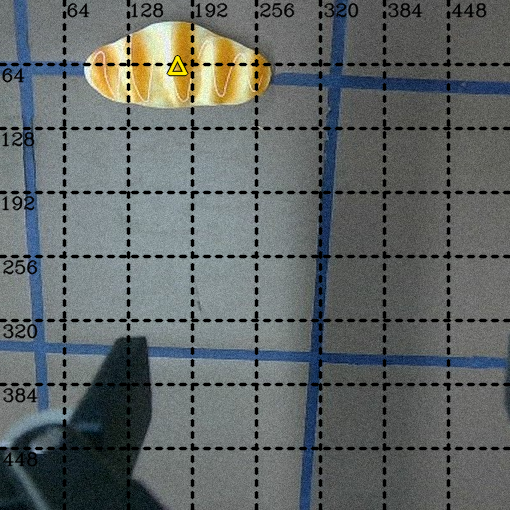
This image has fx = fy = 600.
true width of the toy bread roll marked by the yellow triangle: 60 mm
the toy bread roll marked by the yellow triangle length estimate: 133 mm
